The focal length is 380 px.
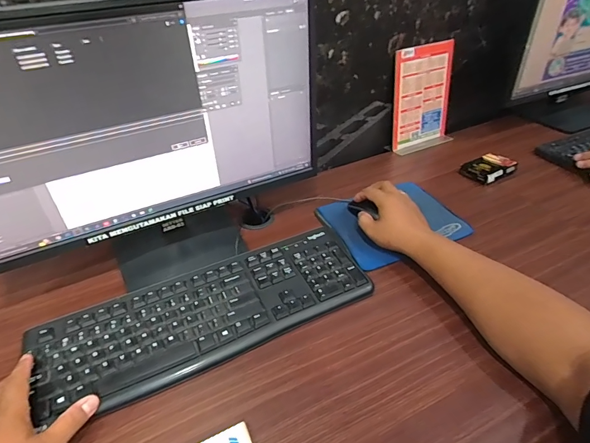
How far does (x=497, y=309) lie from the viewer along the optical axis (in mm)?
434

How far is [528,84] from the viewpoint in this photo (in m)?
0.904

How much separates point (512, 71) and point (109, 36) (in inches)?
31.02

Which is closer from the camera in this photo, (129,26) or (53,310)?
(129,26)

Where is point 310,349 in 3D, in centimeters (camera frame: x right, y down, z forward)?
(1.9, 15.6, 46.4)

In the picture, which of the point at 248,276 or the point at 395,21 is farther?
the point at 395,21

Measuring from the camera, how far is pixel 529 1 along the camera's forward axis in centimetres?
72.8

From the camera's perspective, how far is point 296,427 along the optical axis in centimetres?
39.5

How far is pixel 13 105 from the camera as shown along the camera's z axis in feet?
1.328

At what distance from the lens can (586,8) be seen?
0.801 metres

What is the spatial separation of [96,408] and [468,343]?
431mm

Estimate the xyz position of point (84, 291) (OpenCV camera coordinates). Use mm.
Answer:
(-311, 104, 555)

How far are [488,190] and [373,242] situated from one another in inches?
11.25

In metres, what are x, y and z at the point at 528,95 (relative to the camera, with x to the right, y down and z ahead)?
(0.536, -0.289, 0.874)

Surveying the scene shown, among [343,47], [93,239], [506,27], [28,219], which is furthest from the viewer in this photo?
[506,27]

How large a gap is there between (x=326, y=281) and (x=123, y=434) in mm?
295

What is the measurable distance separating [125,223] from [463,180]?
61.9cm

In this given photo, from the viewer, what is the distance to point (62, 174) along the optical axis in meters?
0.465

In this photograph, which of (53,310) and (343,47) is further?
(343,47)

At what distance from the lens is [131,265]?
0.586 metres

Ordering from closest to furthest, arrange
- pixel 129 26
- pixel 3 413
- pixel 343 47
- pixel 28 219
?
pixel 3 413 < pixel 129 26 < pixel 28 219 < pixel 343 47

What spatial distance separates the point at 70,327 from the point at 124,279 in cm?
10.5

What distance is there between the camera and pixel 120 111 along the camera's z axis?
0.465m
